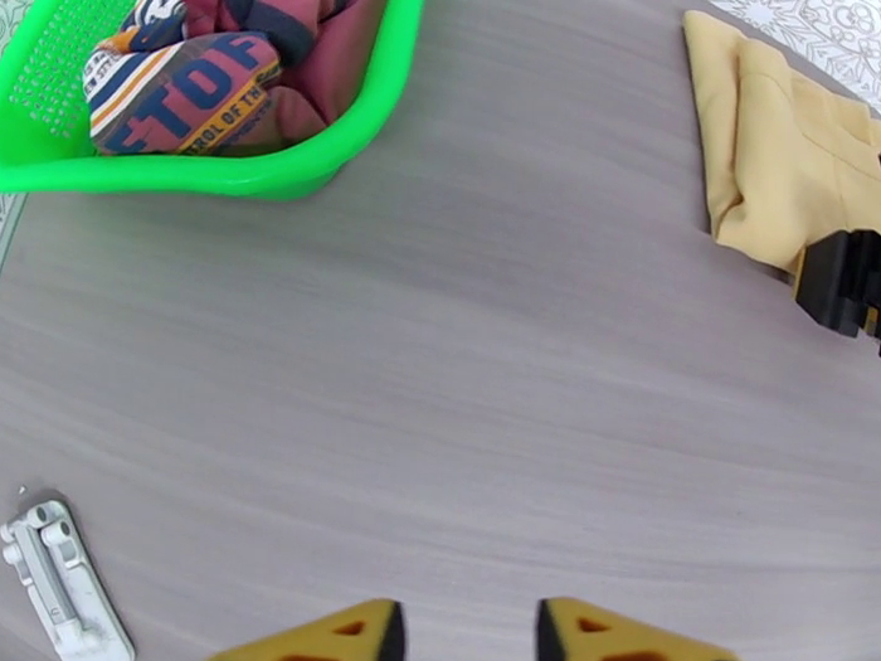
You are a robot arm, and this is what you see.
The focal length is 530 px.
Input: Where is the tan cloth at pixel (791, 150) vertically in the frame compared to the white plate-like fitting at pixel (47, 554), up or down?
(A) down
(B) up
Output: B
Input: From the camera's view, does the gripper sit left or right of the tan cloth at pixel (791, 150)?
(A) right
(B) left
Output: B
Input: From the viewpoint of the camera, is the tan cloth at pixel (791, 150) to the right or left of the white plate-like fitting?
(A) left
(B) right
Output: B
